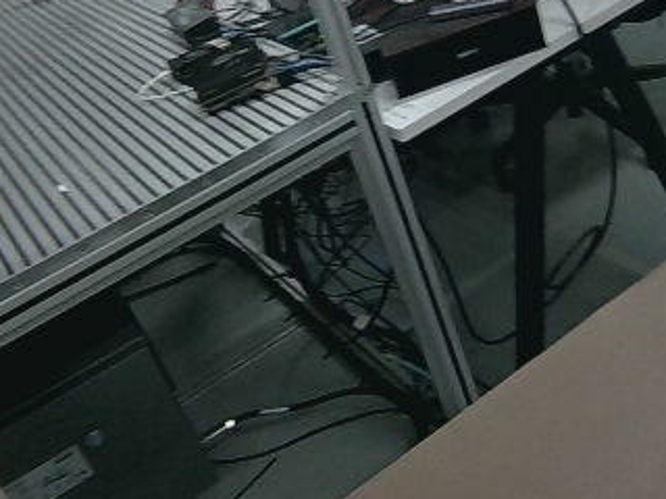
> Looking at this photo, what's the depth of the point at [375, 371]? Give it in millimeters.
1822 millimeters.
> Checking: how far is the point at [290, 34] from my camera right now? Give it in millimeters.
1435 millimeters.
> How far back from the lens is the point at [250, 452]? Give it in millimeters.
1863 millimeters.
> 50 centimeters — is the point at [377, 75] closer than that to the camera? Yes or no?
No.
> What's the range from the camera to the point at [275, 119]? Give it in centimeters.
121.4 centimeters.
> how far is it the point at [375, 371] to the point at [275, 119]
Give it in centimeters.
73.7 centimeters.
